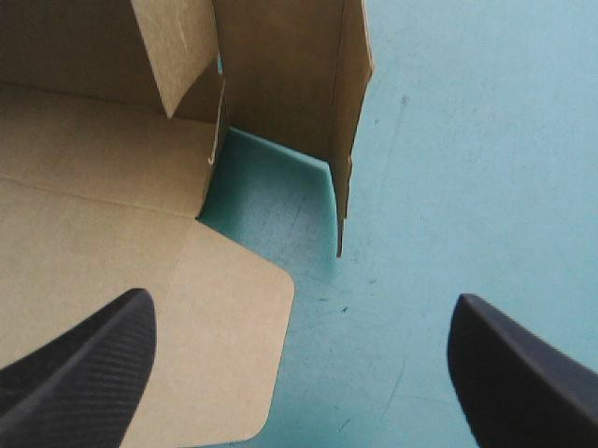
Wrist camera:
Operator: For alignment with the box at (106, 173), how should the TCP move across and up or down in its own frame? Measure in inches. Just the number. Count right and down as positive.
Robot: (-6.7, 1.9)
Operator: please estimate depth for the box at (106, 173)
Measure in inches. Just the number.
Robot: 16.2
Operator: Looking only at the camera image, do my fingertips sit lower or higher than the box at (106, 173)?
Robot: lower
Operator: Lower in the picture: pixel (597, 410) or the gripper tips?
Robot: pixel (597, 410)
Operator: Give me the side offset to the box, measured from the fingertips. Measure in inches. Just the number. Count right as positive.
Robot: -6.7
